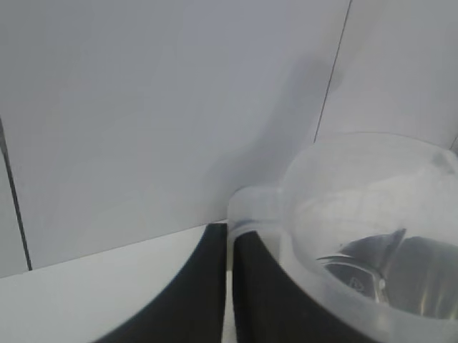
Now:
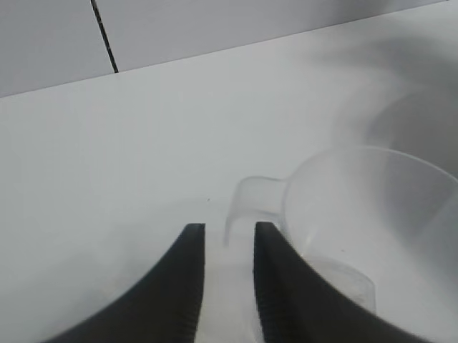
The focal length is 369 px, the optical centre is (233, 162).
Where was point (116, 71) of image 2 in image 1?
[29, 269]
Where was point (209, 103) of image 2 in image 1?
[111, 309]
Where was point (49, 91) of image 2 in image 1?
out of view
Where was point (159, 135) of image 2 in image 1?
out of view
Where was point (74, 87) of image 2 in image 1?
out of view
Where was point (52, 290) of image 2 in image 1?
out of view
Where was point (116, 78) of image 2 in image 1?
[30, 279]
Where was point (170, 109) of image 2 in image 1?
[76, 316]
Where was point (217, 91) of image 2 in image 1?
[119, 295]
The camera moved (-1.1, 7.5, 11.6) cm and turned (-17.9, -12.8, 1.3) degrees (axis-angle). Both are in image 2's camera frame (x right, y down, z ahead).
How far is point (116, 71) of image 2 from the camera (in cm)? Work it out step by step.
In image 1: (29, 269)
Lens distortion: small
Corrected for the turn = (29, 269) rotated by (17.9, 12.8, -1.3) degrees = (133, 150)
Parallax in y = 150 - 71 = 79 px
Pixels from centre = 150 - 162 = -12 px
Depth = (focal length * move down - pixels from centre * move ahead) / parallax = (369 * 7.5 - (-12) * 11.6) / 79 = (2767.5 - (-139.2)) / 79 = 2906.7 / 79 = 36.8 cm
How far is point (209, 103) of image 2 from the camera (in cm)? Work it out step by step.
In image 1: (111, 309)
Lens distortion: small
Corrected for the turn = (111, 309) rotated by (17.9, 12.8, -1.3) degrees = (205, 184)
Parallax in y = 184 - 103 = 81 px
Pixels from centre = 184 - 162 = 22 px
Depth = (focal length * move down - pixels from centre * move ahead) / parallax = (369 * 7.5 - 22 * 11.6) / 81 = (2767.5 - 255.2) / 81 = 2512.3 / 81 = 31.0 cm
